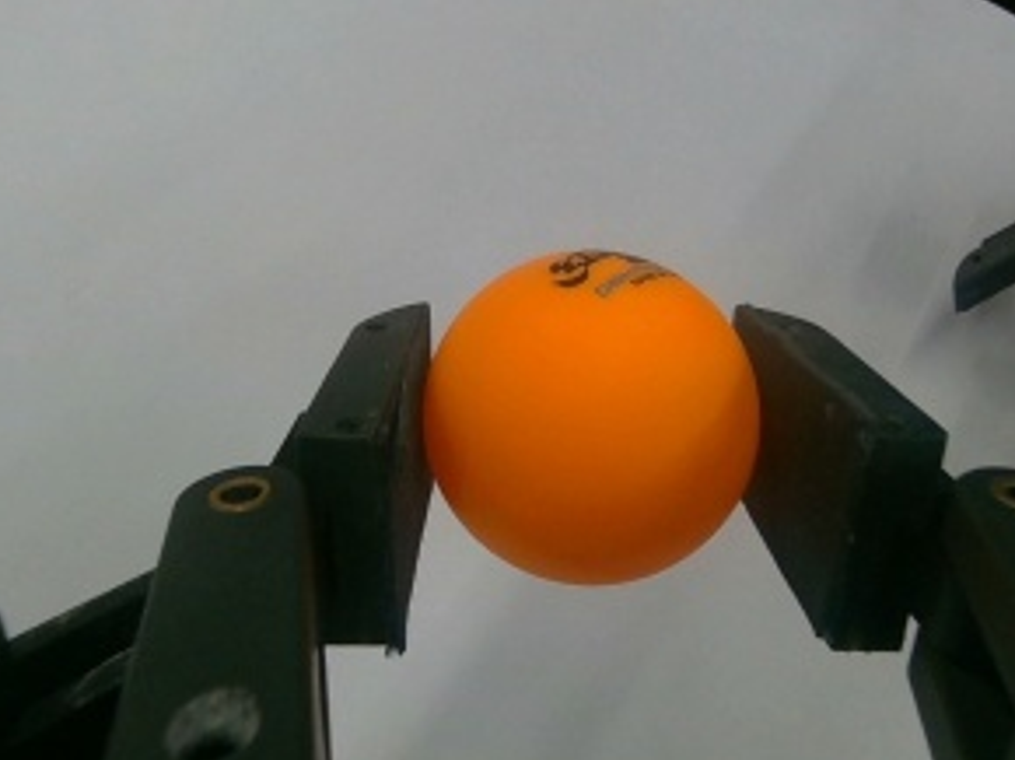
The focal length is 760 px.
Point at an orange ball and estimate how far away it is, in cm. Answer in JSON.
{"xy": [589, 411], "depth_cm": 8.2}
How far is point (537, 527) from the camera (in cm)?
8.5
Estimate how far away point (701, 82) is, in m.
0.318
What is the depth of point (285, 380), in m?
0.223
